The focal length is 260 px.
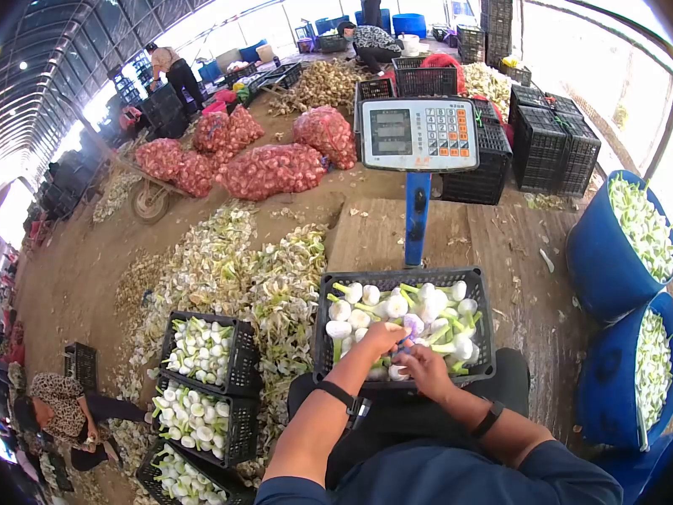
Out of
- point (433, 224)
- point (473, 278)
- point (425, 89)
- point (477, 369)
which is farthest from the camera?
point (425, 89)

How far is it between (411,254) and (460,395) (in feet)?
1.68

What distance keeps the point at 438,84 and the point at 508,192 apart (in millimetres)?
974

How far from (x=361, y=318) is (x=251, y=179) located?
1.14m

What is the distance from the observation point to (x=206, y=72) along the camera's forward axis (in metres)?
3.68

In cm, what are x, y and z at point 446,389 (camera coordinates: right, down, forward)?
(20.2, 25.2, 39.7)

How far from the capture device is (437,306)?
62.9 centimetres

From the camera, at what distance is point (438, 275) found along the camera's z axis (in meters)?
0.67

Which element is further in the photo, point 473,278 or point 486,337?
point 473,278

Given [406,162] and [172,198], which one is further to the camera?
[172,198]

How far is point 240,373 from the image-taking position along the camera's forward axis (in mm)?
877

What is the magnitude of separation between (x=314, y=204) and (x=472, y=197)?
2.828ft

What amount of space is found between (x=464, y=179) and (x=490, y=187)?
143 millimetres

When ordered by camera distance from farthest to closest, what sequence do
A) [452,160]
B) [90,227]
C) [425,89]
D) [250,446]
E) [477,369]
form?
[90,227], [425,89], [250,446], [477,369], [452,160]

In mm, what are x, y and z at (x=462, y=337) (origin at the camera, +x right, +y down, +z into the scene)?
(307, 210, 558)

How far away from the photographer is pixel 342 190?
4.838 ft

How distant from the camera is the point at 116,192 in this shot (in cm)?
235.9

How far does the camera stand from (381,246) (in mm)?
1107

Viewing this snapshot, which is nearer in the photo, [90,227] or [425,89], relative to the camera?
[425,89]

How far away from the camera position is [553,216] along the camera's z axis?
1.04 m

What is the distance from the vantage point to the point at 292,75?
2.62m

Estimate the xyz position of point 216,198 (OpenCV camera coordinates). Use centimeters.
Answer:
(-89.5, -39.9, 175.4)

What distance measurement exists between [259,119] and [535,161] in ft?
8.10
